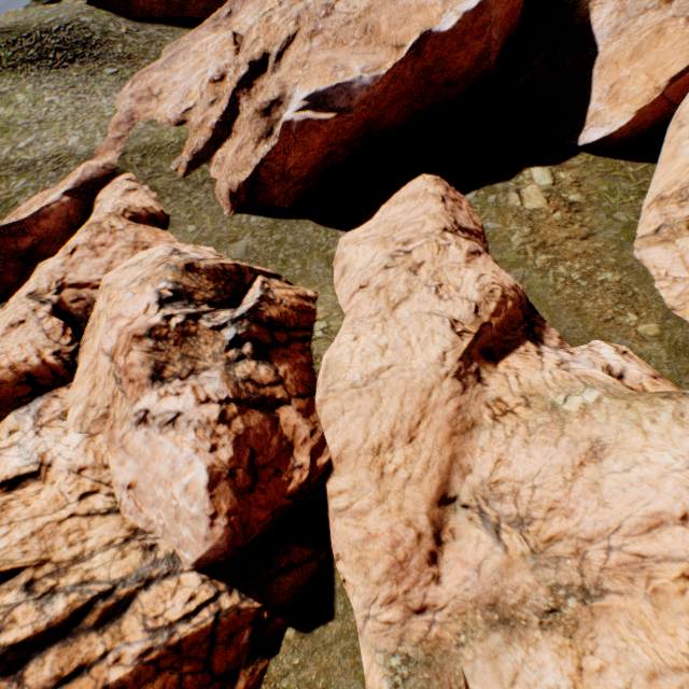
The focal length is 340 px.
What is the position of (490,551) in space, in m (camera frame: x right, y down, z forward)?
(5.36, 7.62, 12.66)

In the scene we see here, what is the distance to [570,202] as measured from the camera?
23.5m

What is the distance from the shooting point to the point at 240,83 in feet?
96.8

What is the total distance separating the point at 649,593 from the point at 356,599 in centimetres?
943

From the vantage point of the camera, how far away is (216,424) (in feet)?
45.3

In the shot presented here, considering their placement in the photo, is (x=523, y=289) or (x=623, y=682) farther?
(x=523, y=289)

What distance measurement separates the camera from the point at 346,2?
2953 cm

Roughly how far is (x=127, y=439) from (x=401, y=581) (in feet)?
42.4

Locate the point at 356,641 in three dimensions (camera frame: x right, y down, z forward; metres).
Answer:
(0.46, 11.06, 12.84)

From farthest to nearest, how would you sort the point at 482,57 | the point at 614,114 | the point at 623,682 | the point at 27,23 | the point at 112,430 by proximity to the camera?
the point at 27,23, the point at 482,57, the point at 614,114, the point at 112,430, the point at 623,682

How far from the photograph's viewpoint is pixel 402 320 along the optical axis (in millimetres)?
17438

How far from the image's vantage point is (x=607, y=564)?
10703mm

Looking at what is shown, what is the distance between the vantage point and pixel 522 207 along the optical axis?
23797 millimetres

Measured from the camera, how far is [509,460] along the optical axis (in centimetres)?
1391

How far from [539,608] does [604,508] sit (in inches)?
156

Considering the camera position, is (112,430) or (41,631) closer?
(41,631)

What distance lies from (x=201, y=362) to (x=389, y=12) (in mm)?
31123

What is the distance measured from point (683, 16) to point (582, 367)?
27.1 metres

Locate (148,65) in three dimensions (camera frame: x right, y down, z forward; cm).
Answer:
(-2367, -3365, 4150)

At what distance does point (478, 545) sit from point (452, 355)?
7.58 metres

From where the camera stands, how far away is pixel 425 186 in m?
23.1

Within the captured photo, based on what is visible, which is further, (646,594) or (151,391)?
(151,391)

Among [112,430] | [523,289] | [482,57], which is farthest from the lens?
[482,57]
